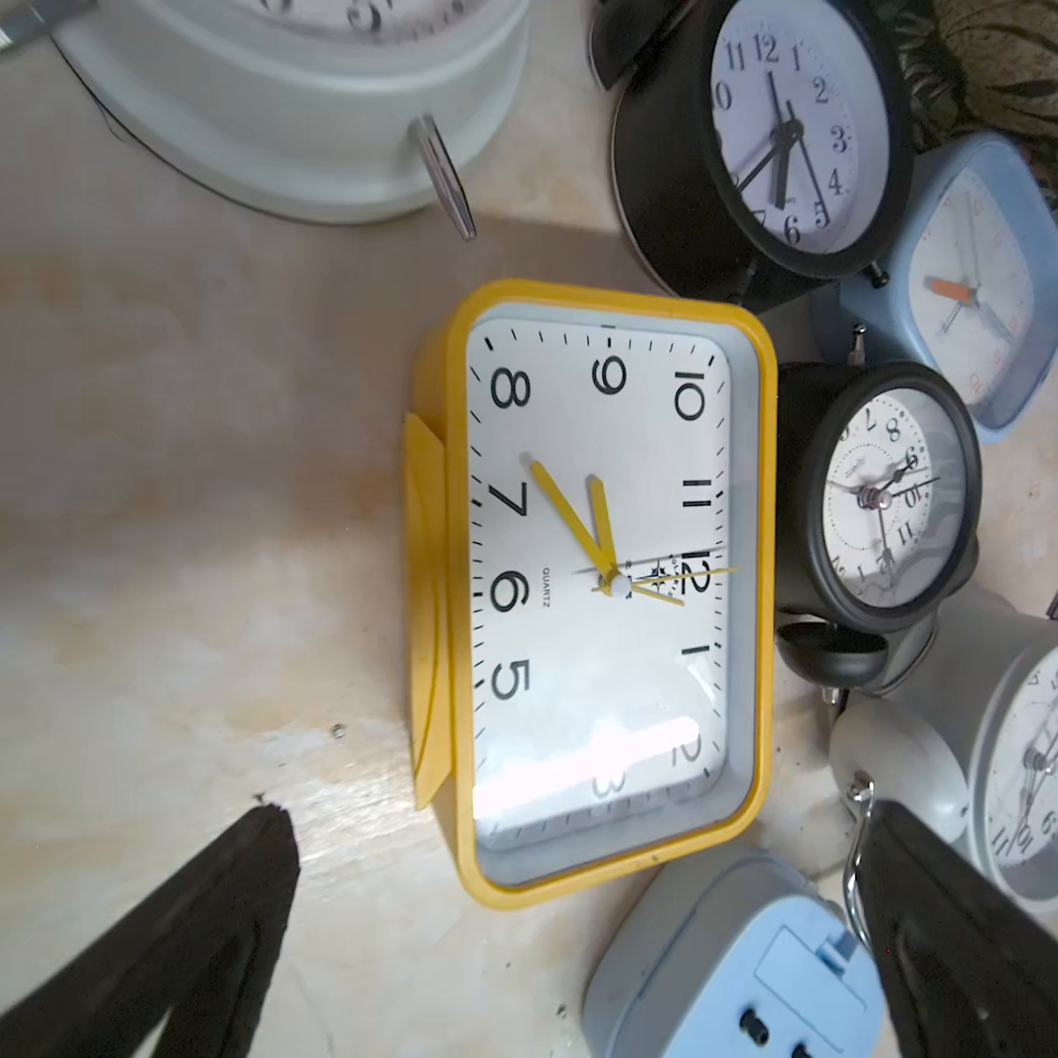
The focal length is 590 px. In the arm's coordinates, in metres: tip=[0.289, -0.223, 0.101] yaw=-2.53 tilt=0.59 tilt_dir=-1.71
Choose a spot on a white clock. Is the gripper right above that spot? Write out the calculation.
White clock: at (993, 736)
Going straight down, the gripper lands at: (483, 728)
Gap right in the picture ~ 0.174 m
Gap up in the picture ~ -0.028 m
Picture right, in the arm's axes = (cos(yaw), sin(yaw)) = (cos(-2.53), sin(-2.53)) = (-0.819, -0.574)
Picture up, in the arm's axes = (-sin(yaw), cos(yaw)) = (0.574, -0.819)
Move = gap right * picture right + gap up * picture up = 0.174 * (-0.819, -0.574) + (-0.028) * (0.574, -0.819) = (-0.159, -0.077) m
New position = tip + move = (0.289, -0.223) + (-0.159, -0.077) = (0.130, -0.300) m
Distance to move = sqrt((-0.159)**2 + (-0.077)**2) = 0.177 m
Lined up (within 0.02 m)? 0.177 >= 0.02, so no
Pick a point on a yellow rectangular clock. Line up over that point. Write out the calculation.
Yellow rectangular clock: at (587, 460)
Going straight down, the gripper lands at: (483, 728)
Gap right in the picture ~ 0.029 m
Gap up in the picture ~ 0.059 m
Picture right, in the arm's axes = (cos(yaw), sin(yaw)) = (cos(-2.53), sin(-2.53)) = (-0.819, -0.574)
Picture up, in the arm's axes = (-sin(yaw), cos(yaw)) = (0.574, -0.819)
Move = gap right * picture right + gap up * picture up = 0.029 * (-0.819, -0.574) + 0.059 * (0.574, -0.819) = (0.010, -0.065) m
New position = tip + move = (0.289, -0.223) + (0.010, -0.065) = (0.299, -0.288) m
Distance to move = sqrt(0.010**2 + (-0.065)**2) = 0.066 m
Lined up before moving (within 0.02 m)? 0.066 >= 0.02, so no
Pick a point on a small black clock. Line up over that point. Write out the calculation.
Small black clock: at (763, 156)
Going straight down, the gripper lands at: (483, 728)
Gap right in the picture ~ 0.083 m
Gap up in the picture ~ 0.140 m
Picture right, in the arm's axes = (cos(yaw), sin(yaw)) = (cos(-2.53), sin(-2.53)) = (-0.819, -0.574)
Picture up, in the arm's axes = (-sin(yaw), cos(yaw)) = (0.574, -0.819)
Move = gap right * picture right + gap up * picture up = 0.083 * (-0.819, -0.574) + 0.140 * (0.574, -0.819) = (0.012, -0.162) m
New position = tip + move = (0.289, -0.223) + (0.012, -0.162) = (0.301, -0.385) m
Distance to move = sqrt(0.012**2 + (-0.162)**2) = 0.162 m
Lined up before moving (within 0.02 m)? 0.162 >= 0.02, so no
